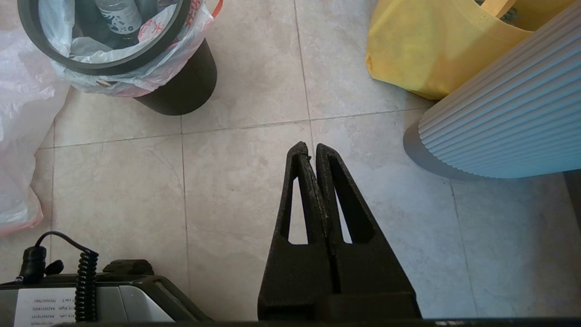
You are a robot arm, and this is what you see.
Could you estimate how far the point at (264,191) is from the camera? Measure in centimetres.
Around 66.6 cm.
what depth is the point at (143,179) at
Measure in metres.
The depth is 0.670 m.
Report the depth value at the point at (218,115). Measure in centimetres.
Somewhere near 69.9 cm.
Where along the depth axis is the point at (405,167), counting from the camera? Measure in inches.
Roughly 26.6 in.
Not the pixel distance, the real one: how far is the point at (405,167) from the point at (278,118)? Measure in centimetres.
About 31.6 cm apart.
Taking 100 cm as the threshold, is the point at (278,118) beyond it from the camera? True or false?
False.
